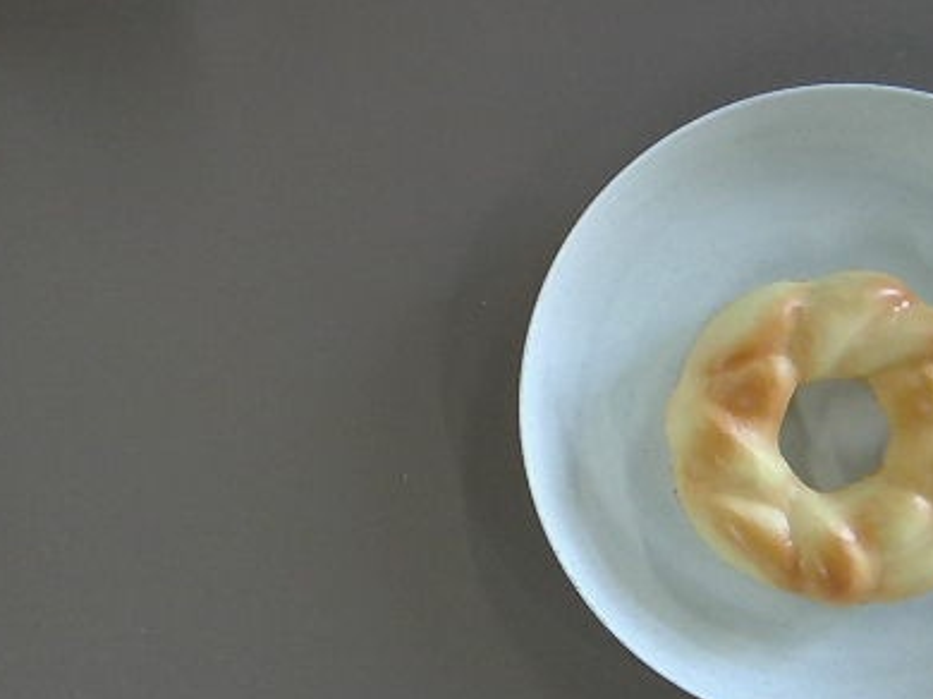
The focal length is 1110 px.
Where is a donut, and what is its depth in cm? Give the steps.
Pixel: (881, 539)
Edges: (753, 572), (927, 305)
Apparent span = √((927 - 753)² + (572 - 305)²) = 319 px
Real span ≈ 9.8 cm
Distance = focal length × real span / apparent span = 1110 × 9.8 / 319 = 34.1 cm
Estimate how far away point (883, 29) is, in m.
0.372
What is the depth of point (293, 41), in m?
0.389
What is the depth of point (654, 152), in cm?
35.2
